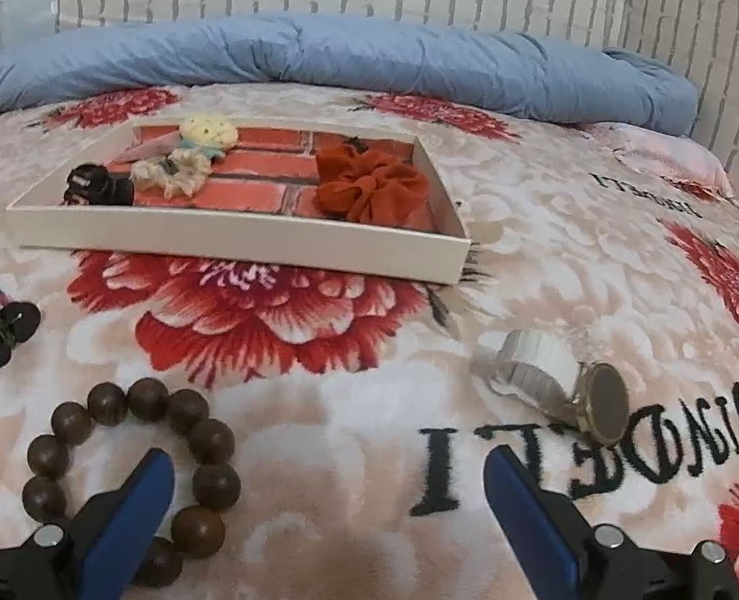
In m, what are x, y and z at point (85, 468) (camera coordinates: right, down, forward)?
(-0.116, 0.069, 0.134)

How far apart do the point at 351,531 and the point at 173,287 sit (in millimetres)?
176

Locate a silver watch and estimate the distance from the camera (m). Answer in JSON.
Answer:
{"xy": [558, 382], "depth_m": 0.182}

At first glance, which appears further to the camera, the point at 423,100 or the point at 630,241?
the point at 423,100

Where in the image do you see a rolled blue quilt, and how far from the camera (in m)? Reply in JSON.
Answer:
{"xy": [299, 61], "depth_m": 0.717}

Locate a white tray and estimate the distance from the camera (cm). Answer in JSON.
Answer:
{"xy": [244, 238], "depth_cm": 24.8}

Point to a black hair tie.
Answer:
(91, 187)

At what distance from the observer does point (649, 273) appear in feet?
1.115

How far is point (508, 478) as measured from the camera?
9.9 centimetres

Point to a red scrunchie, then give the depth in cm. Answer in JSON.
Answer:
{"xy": [370, 184], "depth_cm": 30.0}

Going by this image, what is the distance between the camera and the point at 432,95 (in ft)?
2.553

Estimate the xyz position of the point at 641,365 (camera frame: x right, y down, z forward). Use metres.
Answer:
(0.181, 0.039, 0.233)

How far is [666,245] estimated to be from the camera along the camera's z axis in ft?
1.361

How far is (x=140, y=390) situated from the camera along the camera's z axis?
157mm

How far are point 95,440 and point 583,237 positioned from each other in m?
0.410

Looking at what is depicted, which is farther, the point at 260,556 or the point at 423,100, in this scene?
the point at 423,100

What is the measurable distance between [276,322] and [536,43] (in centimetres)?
96.8

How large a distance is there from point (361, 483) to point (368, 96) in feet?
2.387

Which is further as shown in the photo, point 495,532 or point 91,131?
point 91,131

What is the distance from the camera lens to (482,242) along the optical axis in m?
0.331

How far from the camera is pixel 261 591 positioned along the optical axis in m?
0.112

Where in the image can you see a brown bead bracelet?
[212,442]

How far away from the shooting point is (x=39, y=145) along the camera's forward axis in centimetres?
42.2
